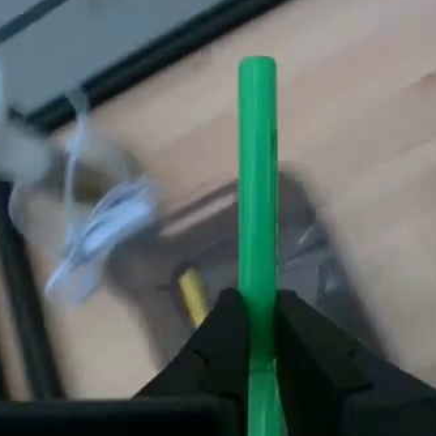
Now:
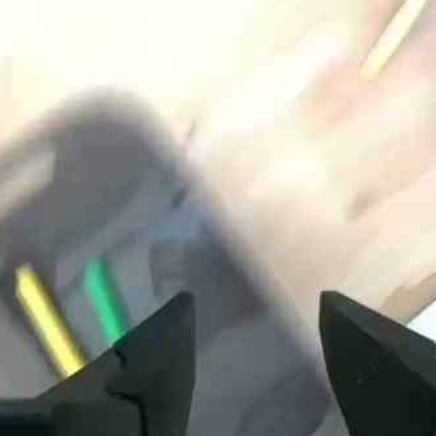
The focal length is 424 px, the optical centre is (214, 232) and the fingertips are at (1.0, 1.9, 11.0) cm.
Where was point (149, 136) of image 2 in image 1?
[305, 186]
